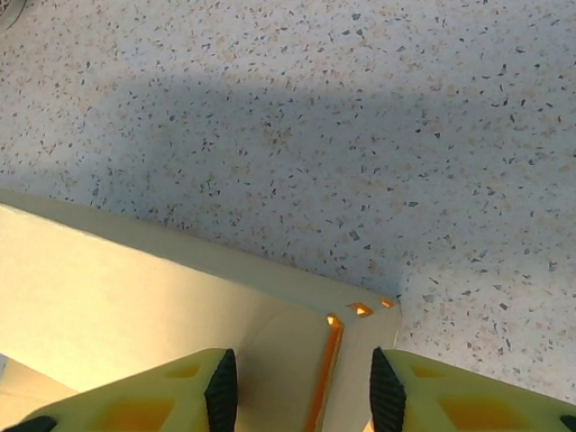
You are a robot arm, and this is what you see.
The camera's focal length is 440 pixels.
Along the viewing direction, how far away is the spot at pixel (71,56)?
A. 0.190 meters B. 0.280 meters
Answer:
B. 0.280 meters
From this vantage point, how far off is the spot at pixel (57,260)?
A. 0.183 meters B. 0.116 meters C. 0.046 meters D. 0.073 meters
Answer:
B. 0.116 meters
The spot at pixel (265,384) vs the spot at pixel (372,121): is the first one farther from the camera?
A. Yes B. No
Answer:
B. No
Let me know the depth of the spot at pixel (572,262).
A. 0.078 meters B. 0.159 meters
Answer:
B. 0.159 meters
